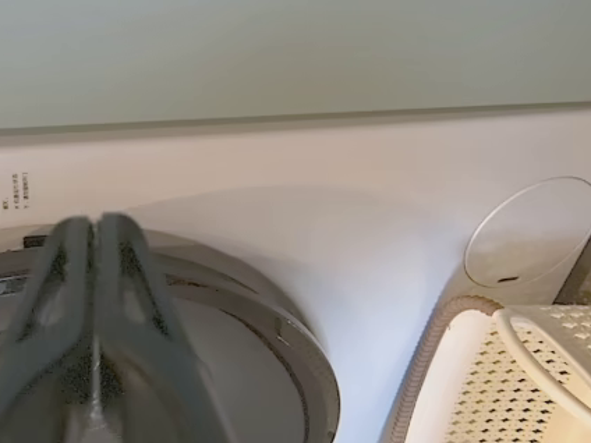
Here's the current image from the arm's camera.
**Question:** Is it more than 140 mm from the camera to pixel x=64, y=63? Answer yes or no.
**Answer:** yes

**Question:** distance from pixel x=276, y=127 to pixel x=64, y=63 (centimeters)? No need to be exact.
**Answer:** approx. 14 cm

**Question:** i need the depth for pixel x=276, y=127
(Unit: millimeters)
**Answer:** approx. 441 mm

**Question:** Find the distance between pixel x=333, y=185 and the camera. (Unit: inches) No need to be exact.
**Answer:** approx. 19 in

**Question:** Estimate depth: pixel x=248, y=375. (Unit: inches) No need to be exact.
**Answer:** approx. 21 in

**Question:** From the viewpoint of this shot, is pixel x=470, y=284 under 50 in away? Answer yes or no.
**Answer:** yes

